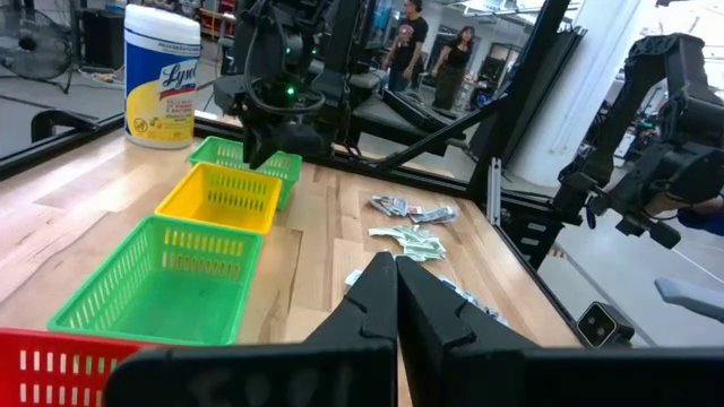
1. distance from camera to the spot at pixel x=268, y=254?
The depth is 496 millimeters.
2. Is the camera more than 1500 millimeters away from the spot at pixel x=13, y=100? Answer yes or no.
yes
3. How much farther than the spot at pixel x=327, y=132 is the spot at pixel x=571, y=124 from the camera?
Roughly 2911 millimeters.
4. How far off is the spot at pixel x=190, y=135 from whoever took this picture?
Roughly 721 millimeters.
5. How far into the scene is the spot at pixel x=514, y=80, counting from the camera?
Maybe 772 millimeters.
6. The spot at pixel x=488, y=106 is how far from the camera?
The depth is 798 millimeters.
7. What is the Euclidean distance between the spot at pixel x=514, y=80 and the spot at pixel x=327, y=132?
roughly 410 millimeters
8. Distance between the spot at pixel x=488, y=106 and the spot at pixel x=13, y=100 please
I get 3689 millimeters.
